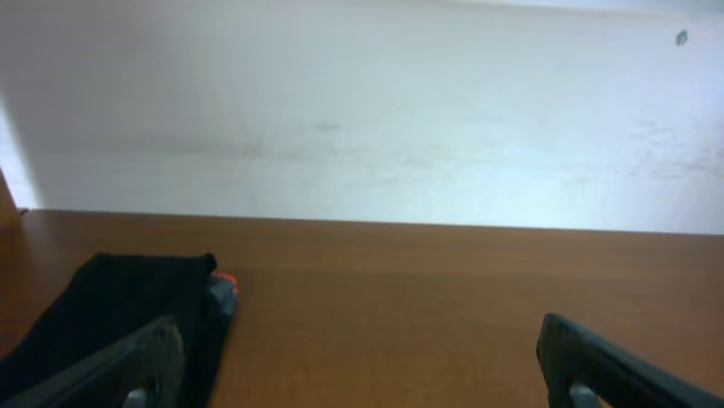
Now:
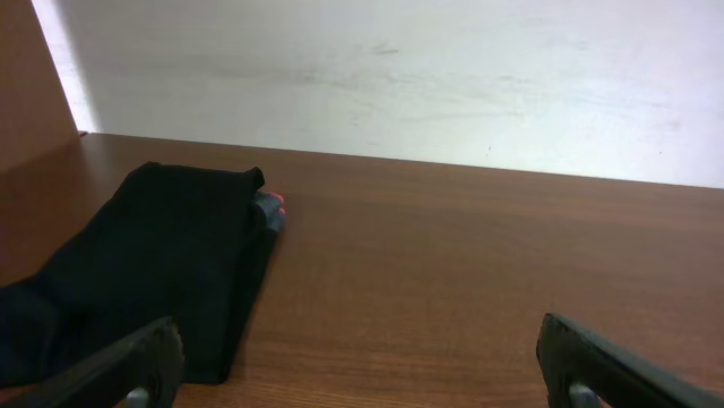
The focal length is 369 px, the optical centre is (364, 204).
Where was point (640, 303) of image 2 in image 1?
hidden
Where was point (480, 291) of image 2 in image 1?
[420, 359]
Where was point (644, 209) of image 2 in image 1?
[563, 257]
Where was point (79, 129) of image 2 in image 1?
[19, 207]
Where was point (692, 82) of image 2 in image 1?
[591, 146]
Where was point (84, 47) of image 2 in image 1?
[25, 128]
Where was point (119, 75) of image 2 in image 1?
[63, 154]
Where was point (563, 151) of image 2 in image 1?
[493, 206]
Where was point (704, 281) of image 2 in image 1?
[608, 327]
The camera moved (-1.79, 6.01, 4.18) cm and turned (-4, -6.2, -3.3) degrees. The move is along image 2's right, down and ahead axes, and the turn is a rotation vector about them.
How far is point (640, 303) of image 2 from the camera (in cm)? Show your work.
Match in image 1: hidden, so can't triangulate
Depth by eye ≈ 35.9 cm
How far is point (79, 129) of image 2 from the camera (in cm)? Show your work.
Match in image 1: (19, 207)
Lens distortion: small
With the camera's turn undone = (19, 207) rotated by (4, 6.2, 3.3) degrees = (87, 165)
Disparity in y = 165 - 129 = 36 px
Pixels from centre = 165 - 204 = -39 px
Depth = (focal length × move down - pixels from centre × move ahead) / disparity = (369 × 6.01 - (-39) × 4.18) / 36 = (2217.69 - (-163.02)) / 36 = 2380.71 / 36 = 66.1 cm
